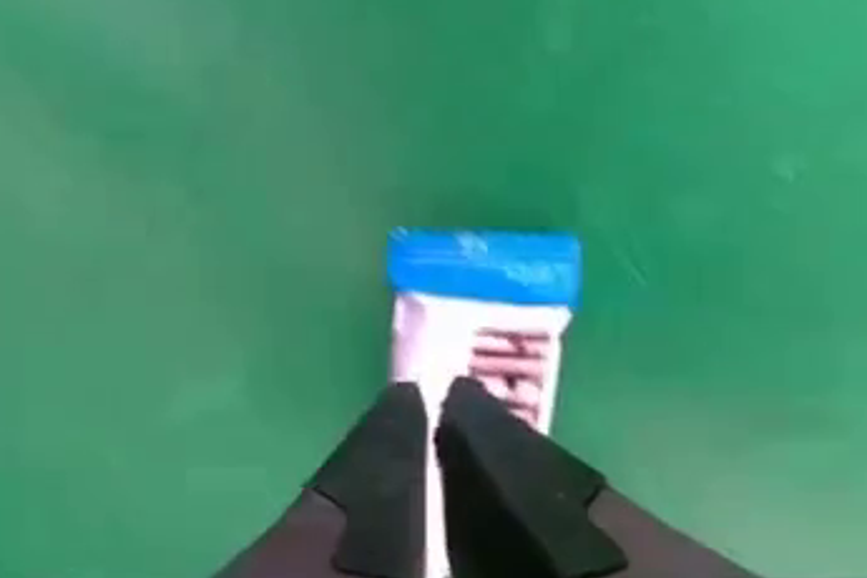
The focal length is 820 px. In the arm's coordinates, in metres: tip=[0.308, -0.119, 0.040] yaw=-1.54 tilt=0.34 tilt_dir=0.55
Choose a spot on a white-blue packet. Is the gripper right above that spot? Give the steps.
White-blue packet: pixel (478, 317)
Going straight down, the gripper lands at: (455, 368)
Error right in the image: about 0.004 m
Error up in the image: about 0.009 m
Image right, in the arm's axes = (cos(yaw), sin(yaw)) = (cos(-1.54), sin(-1.54)) = (0.031, -1.000)
Image up, in the arm's axes = (-sin(yaw), cos(yaw)) = (1.000, 0.031)
Move = error right * image right + error up * image up = 0.004 * (0.031, -1.000) + 0.009 * (1.000, 0.031) = (0.009, -0.004) m
Target = tip + move = (0.308, -0.119) + (0.009, -0.004) = (0.317, -0.123) m
Distance to move = sqrt(0.009^2 + (-0.004)^2) = 0.010 m
Lined up (within 0.02 m)? 0.010 < 0.02, so yes
